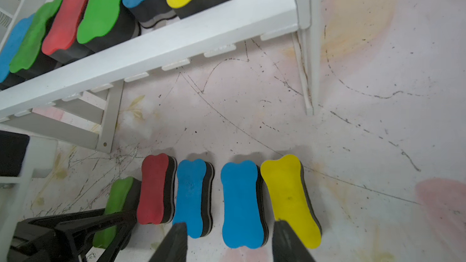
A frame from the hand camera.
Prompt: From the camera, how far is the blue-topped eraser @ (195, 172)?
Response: 0.227 m.

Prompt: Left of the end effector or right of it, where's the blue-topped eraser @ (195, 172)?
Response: Left.

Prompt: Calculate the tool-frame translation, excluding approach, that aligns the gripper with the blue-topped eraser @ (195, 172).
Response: Left: 0.035 m, down: 0.067 m.

